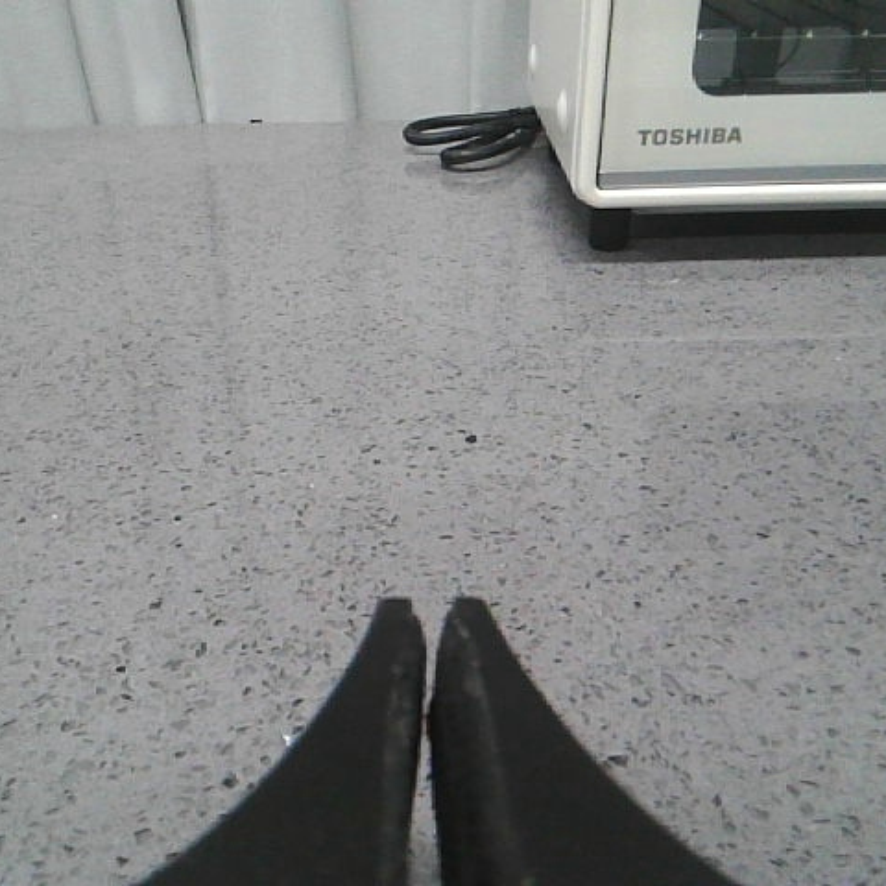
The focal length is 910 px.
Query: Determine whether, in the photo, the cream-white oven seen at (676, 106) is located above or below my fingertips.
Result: Above
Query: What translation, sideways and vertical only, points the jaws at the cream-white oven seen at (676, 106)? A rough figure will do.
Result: 0.10 m right and 0.06 m up
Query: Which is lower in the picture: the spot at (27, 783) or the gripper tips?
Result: The spot at (27, 783)
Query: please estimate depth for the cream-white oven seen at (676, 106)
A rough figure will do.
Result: Roughly 0.36 m
